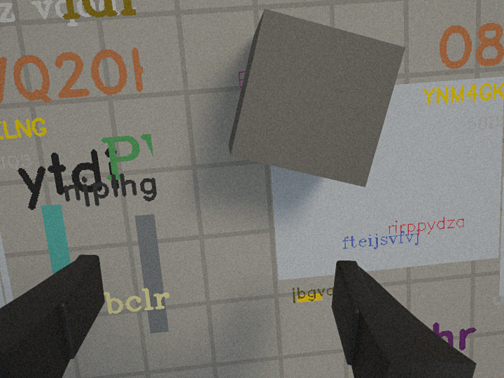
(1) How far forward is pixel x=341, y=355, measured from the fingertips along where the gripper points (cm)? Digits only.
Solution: 4.7
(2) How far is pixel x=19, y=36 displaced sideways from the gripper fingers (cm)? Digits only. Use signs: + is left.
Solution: 8.3
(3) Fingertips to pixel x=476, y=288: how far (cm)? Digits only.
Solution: 13.8
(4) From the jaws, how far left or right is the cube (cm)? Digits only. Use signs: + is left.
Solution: -3.0
